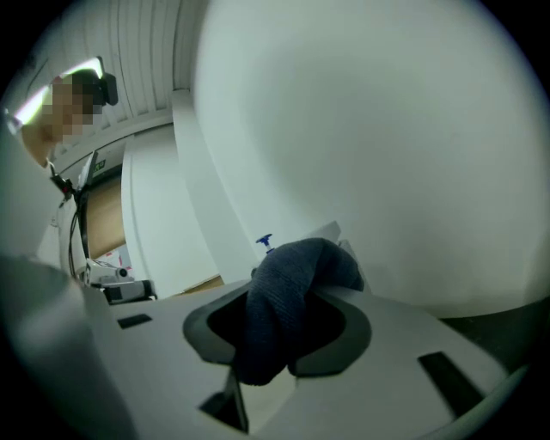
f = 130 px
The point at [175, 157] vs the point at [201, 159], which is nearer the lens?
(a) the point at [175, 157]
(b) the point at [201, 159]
b
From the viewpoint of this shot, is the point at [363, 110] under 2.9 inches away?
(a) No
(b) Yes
a
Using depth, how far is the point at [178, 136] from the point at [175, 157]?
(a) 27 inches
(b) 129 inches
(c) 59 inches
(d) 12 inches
d
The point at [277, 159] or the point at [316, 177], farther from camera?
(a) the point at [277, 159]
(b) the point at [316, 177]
a
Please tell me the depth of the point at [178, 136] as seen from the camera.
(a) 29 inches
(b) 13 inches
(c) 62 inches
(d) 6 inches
a
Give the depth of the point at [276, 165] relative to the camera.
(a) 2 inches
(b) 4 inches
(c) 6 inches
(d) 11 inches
d
